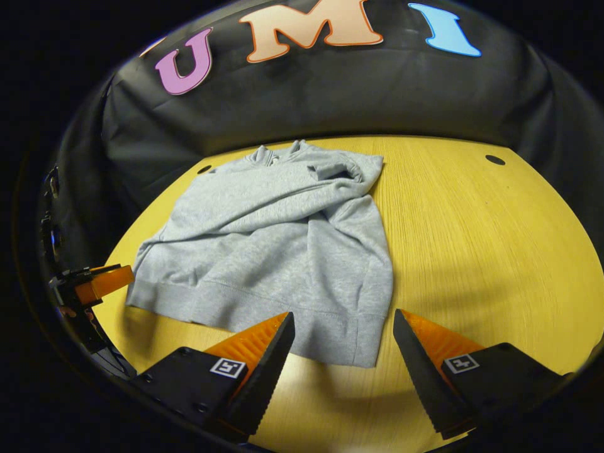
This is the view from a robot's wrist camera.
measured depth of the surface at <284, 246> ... 9.5 inches
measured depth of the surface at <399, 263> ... 7.5 inches
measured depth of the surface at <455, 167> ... 11.8 inches
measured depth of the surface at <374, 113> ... 17.4 inches
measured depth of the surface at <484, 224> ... 7.3 inches
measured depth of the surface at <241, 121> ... 21.4 inches
